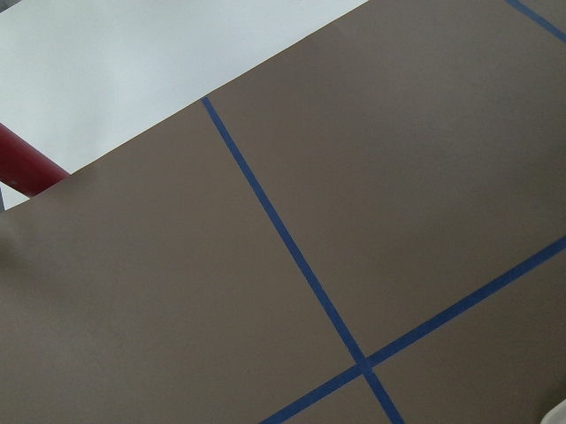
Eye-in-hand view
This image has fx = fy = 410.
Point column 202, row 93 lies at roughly 28.1in from the camera.
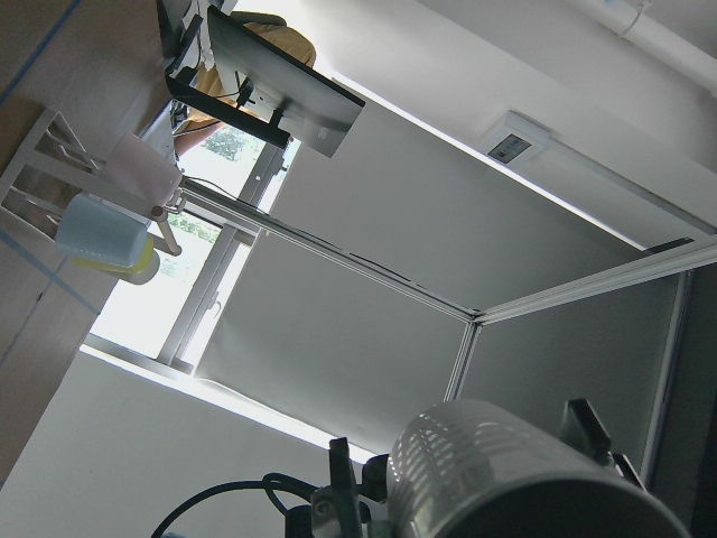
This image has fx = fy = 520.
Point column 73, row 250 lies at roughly 24.3in from the camera.
